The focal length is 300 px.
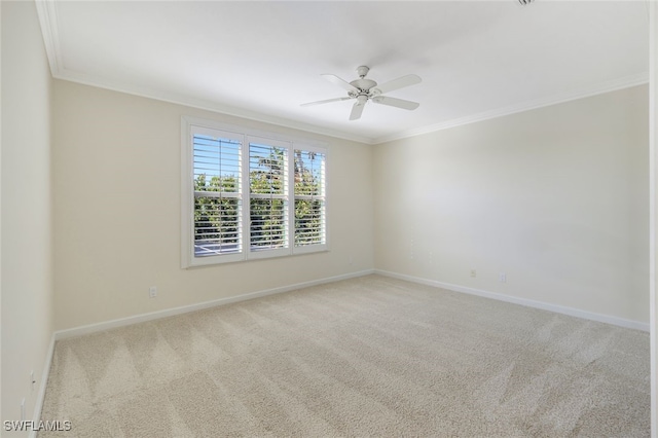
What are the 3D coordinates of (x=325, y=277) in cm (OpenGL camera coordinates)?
(-6, -102, -521)

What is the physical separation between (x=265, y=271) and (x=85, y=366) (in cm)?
231

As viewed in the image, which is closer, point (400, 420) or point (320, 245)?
point (400, 420)

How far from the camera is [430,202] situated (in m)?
5.05

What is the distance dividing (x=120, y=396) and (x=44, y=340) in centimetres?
86

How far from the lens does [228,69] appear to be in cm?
293

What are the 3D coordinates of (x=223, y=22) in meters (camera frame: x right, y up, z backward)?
(-0.79, 1.47, -2.20)

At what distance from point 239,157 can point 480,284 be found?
13.1ft

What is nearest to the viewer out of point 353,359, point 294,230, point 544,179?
point 353,359

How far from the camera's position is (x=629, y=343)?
2.80 meters

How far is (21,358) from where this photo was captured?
59.4 inches

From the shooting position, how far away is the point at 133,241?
3.33 m

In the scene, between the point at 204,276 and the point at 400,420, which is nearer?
the point at 400,420

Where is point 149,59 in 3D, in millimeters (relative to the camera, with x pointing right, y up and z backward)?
(-1661, 1480, -2732)

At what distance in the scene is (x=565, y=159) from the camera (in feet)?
11.9

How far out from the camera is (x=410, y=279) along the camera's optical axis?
533 cm

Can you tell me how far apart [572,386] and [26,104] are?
3994 mm

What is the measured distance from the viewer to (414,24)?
2.22 metres

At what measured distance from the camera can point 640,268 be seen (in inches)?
123

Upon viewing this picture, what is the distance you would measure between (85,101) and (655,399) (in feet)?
15.4

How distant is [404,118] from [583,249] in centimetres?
285

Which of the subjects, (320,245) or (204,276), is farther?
(320,245)

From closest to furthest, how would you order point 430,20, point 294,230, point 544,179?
1. point 430,20
2. point 544,179
3. point 294,230
